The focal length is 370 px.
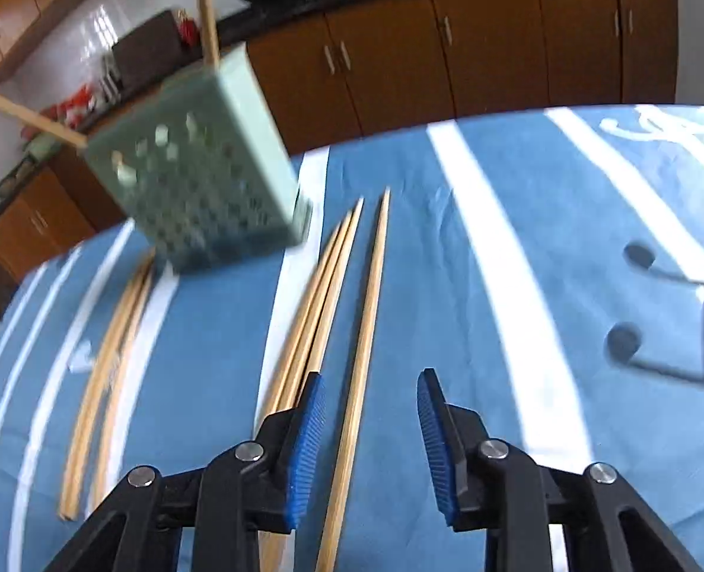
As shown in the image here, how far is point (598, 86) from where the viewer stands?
1.125 m

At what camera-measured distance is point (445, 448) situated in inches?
3.06

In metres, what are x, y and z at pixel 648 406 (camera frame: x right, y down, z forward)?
(0.137, 0.057, 0.122)

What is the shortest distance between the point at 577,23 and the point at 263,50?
3.990 ft

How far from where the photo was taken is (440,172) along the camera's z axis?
0.289 meters

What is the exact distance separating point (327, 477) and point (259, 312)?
12.3cm

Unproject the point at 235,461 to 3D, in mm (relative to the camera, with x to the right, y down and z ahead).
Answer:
(-27, 40, 74)

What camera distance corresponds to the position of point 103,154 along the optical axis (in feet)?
0.657

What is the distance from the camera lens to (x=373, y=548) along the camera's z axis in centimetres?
12.6

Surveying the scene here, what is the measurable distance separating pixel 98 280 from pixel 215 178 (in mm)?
253

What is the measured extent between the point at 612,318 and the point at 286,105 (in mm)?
1394

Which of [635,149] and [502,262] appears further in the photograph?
[635,149]

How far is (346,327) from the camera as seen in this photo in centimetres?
21.0

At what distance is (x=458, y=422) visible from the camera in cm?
8.6

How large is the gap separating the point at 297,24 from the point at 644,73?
148.3 cm

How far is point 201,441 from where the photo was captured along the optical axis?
0.184 metres

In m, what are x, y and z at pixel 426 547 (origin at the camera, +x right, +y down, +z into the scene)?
(0.029, 0.107, 0.120)

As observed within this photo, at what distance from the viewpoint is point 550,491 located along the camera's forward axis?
0.063 m

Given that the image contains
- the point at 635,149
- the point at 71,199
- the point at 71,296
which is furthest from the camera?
the point at 71,199

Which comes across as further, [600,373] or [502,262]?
[502,262]

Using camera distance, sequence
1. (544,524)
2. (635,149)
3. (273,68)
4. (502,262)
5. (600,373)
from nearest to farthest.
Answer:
(544,524), (600,373), (502,262), (635,149), (273,68)

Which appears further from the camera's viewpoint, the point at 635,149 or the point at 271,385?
the point at 635,149

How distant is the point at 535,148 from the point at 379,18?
111.3 cm
